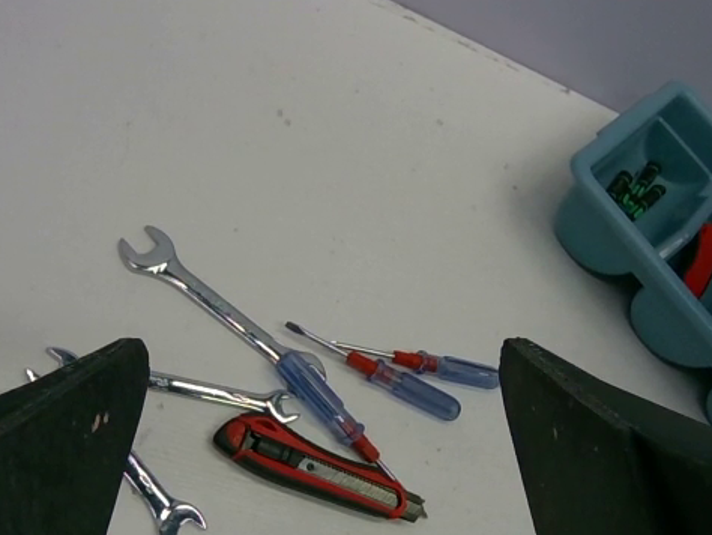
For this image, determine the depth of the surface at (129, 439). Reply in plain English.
I'd estimate 13.7 cm.
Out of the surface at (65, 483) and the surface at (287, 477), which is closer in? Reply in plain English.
The surface at (65, 483), it seems.
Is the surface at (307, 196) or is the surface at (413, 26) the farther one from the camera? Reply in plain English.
The more distant is the surface at (413, 26).
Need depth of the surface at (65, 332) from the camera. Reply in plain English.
Roughly 38.4 cm.
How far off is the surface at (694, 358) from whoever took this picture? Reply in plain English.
About 56.7 cm.
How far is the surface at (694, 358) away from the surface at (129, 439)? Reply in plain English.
Roughly 57.7 cm.
